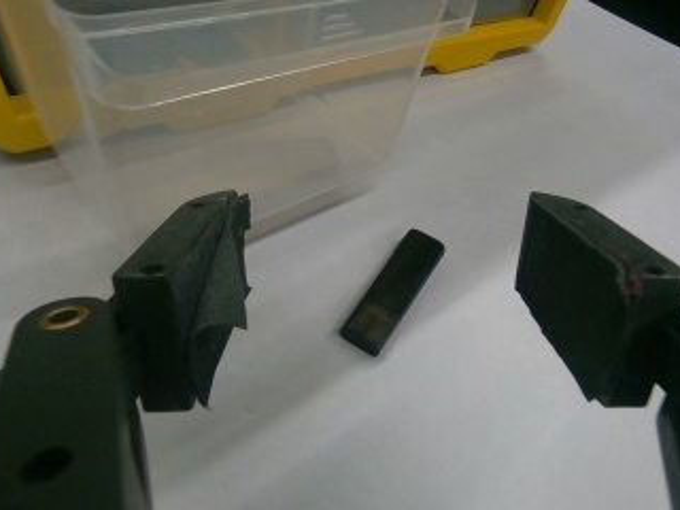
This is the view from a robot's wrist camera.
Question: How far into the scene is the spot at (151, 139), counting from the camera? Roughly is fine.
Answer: About 12 cm.

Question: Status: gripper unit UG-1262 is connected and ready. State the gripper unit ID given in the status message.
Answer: UG-1262

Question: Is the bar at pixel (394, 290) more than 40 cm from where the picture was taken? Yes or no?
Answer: No.

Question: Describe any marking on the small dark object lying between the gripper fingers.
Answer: It has a faint brownish patch near its lower end.

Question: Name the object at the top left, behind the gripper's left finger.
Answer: A clear plastic container.

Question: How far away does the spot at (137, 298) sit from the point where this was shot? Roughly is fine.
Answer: About 7 cm.

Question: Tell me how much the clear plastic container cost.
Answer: Can't tell from the photo.

